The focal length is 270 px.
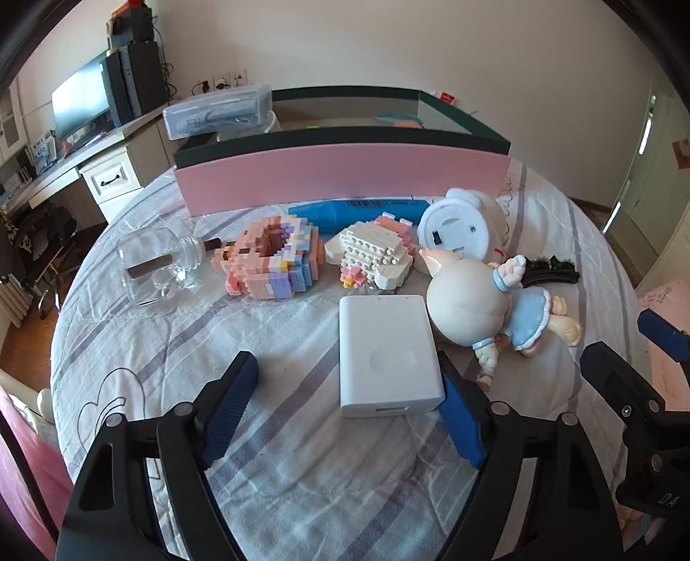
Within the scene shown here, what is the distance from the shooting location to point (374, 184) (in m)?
0.20

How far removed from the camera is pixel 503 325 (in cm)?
10.4

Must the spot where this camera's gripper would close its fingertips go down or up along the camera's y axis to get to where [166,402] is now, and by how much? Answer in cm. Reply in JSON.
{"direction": "down", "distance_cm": 2.0}

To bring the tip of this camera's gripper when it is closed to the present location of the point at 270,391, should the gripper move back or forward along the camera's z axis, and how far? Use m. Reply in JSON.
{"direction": "back", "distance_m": 0.026}

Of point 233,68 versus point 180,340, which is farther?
point 233,68

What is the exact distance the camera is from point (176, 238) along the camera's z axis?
0.461 ft

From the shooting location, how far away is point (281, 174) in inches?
7.10

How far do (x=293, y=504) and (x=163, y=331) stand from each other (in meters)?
0.11

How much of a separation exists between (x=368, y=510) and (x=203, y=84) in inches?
59.20

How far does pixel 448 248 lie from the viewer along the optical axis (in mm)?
128

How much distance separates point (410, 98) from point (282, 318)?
1.253ft

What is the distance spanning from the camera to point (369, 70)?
3.181ft

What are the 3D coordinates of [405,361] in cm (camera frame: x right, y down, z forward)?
(2.4, 2.9, 9.4)

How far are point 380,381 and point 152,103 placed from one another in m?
1.35

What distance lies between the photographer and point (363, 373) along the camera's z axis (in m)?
0.09

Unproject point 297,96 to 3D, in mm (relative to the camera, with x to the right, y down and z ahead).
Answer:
(-60, -271, 310)

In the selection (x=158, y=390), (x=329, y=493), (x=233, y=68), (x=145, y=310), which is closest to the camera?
(x=329, y=493)

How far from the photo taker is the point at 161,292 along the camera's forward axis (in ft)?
0.46

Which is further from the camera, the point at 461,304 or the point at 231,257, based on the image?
the point at 231,257

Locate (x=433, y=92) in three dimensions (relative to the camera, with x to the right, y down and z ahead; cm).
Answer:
(49.0, -100.2, 106.5)

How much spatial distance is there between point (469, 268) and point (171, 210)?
234 millimetres

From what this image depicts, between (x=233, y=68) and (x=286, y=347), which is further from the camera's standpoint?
(x=233, y=68)

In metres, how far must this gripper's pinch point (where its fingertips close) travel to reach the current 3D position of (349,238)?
0.06

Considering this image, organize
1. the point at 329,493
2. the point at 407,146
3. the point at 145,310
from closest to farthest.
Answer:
1. the point at 329,493
2. the point at 145,310
3. the point at 407,146

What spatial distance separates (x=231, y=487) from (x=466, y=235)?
15.2 centimetres

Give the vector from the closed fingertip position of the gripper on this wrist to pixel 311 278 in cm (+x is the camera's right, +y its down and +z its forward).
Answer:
(-1.4, -3.8, 0.8)

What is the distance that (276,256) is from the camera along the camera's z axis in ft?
0.42
